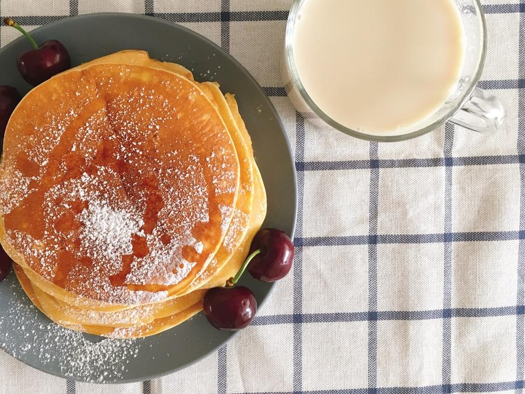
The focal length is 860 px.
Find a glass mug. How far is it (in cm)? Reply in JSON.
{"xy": [474, 34], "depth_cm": 45.0}
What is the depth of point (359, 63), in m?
0.443
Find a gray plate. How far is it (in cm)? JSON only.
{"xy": [8, 295], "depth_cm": 47.3}
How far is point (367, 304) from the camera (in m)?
0.507
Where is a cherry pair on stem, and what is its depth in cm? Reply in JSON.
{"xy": [259, 267], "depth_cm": 45.8}
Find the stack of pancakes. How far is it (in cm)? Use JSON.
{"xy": [127, 195], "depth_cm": 44.4}
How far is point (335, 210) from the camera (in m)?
0.502
